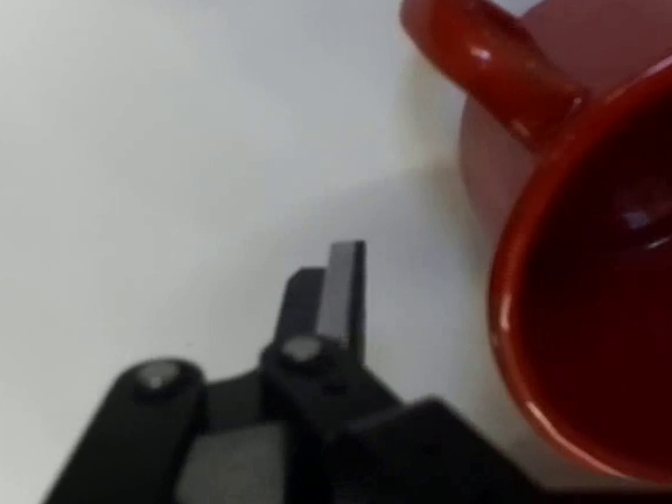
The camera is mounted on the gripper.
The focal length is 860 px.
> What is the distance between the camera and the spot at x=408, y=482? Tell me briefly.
Maybe 9.1 cm.
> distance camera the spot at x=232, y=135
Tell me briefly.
Approximately 22.0 cm.
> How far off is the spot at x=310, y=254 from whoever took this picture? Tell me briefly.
Roughly 23.7 cm from the viewpoint.
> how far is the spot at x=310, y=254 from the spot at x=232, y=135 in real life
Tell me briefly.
I'd say 4.0 cm.
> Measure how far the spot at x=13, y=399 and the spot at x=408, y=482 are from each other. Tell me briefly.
19.7 cm or so.
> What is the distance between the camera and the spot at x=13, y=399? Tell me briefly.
I'd say 25.9 cm.
